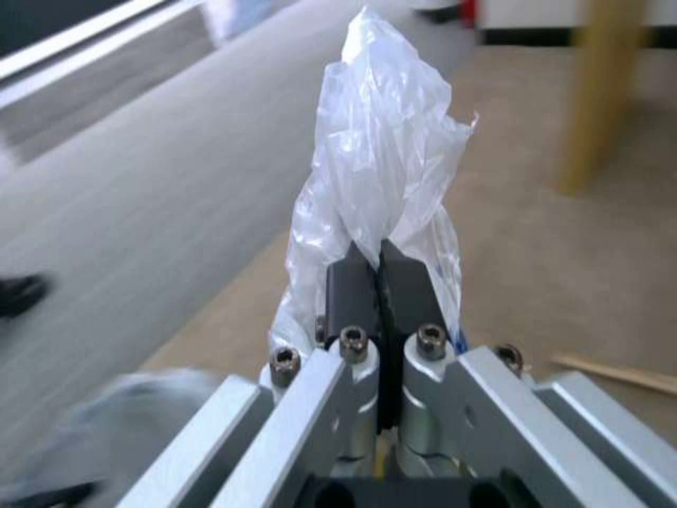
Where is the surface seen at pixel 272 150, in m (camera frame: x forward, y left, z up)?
(1.335, 0.260, 0.304)

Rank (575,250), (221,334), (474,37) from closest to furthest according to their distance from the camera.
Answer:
(575,250)
(221,334)
(474,37)

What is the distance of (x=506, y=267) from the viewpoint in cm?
67.2

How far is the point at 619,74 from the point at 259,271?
0.922 m

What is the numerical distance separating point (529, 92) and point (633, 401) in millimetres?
800

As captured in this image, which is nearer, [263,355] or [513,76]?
[263,355]

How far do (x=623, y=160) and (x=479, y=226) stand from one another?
346 millimetres

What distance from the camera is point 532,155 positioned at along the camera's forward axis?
858 millimetres

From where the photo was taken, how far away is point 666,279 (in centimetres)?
56.2

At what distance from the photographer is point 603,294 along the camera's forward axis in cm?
57.9

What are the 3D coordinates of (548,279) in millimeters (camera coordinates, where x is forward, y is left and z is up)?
(627, -393, -36)

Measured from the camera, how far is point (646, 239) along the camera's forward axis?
2.023 feet

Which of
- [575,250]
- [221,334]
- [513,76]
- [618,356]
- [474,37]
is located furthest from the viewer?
[474,37]

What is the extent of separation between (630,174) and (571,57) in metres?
0.537

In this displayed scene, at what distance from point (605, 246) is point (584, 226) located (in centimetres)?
5.2

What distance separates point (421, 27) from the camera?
1721 millimetres

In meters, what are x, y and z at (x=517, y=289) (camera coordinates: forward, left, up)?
(0.634, -0.339, -0.051)

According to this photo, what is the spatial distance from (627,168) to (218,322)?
974 mm

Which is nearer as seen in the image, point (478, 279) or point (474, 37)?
point (478, 279)

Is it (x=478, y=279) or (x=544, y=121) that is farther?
(x=544, y=121)

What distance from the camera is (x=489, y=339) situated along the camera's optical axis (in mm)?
587

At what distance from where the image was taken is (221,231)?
3.573 feet

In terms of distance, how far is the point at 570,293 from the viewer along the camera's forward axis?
1.957 ft
